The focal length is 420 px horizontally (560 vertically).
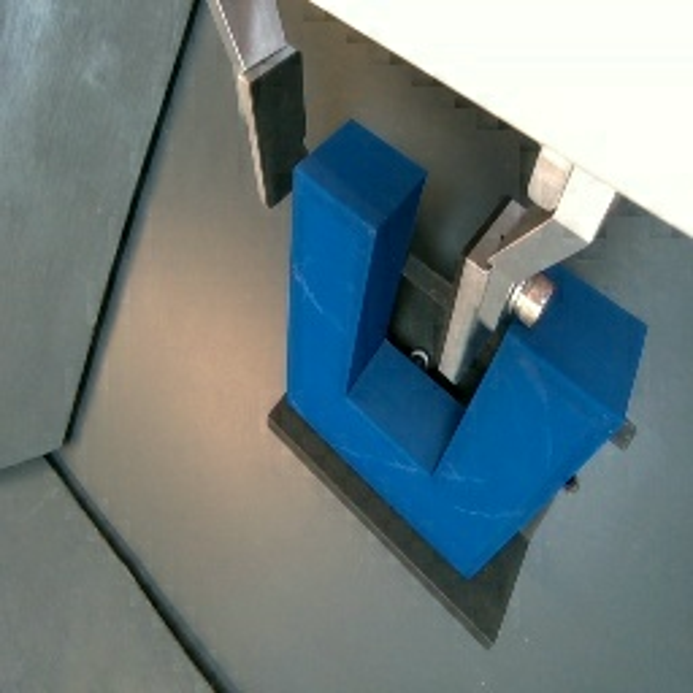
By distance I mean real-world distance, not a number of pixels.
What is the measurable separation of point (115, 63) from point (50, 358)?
15.0cm

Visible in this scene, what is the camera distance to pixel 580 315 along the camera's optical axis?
11.2 centimetres

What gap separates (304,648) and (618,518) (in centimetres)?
17.1

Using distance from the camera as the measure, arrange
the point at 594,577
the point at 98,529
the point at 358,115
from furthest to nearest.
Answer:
1. the point at 98,529
2. the point at 358,115
3. the point at 594,577

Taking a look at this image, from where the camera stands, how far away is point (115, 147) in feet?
0.834

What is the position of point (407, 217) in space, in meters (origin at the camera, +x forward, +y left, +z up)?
(0.135, -0.022, 0.031)

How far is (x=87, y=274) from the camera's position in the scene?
273 millimetres

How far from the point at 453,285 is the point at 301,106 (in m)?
0.077

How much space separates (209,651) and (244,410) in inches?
4.88

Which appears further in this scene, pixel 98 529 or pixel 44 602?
pixel 98 529

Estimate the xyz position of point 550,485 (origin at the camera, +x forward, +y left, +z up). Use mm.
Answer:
(121, -61, -30)

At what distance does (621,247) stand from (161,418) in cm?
26.4

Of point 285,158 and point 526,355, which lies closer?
point 526,355

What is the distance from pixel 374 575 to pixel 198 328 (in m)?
0.150

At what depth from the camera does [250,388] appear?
9.78 inches

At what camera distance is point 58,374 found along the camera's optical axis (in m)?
0.287

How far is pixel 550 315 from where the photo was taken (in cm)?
11.1

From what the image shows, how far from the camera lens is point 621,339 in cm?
10.9

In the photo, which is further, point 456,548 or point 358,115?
point 358,115

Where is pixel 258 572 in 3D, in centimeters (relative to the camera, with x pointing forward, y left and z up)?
(25.3, 4.8, -10.2)

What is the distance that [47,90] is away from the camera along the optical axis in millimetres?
236

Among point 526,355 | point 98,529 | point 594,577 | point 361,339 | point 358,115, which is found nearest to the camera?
point 526,355

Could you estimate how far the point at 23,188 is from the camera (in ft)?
0.812
